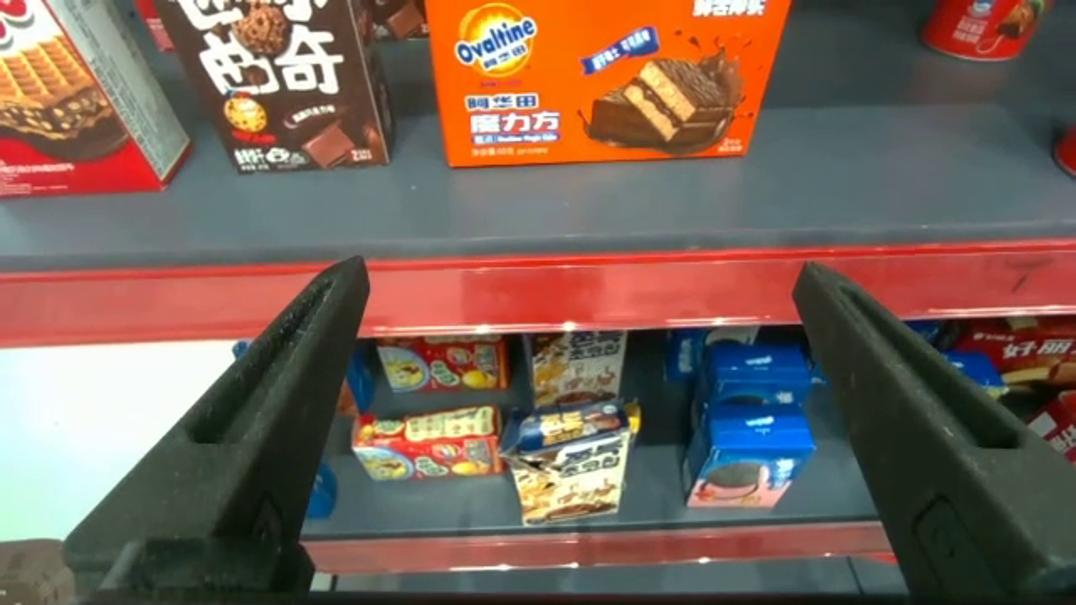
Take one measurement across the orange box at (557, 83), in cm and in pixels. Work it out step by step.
Physical size: about 17.0 cm
Opposite edges: (436, 83), (765, 83)
Size in the image = 765 - 436 = 329 px
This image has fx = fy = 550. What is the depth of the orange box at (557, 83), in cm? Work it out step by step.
Depth = focal length * physical size / size in the image = 550 * 17.0 / 329 = 28.4 cm
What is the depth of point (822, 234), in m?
0.279
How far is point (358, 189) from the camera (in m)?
0.307
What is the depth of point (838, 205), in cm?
29.2
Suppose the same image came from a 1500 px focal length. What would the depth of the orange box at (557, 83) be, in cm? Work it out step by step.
Depth = focal length * physical size / size in the image = 1500 * 17.0 / 329 = 77.5 cm
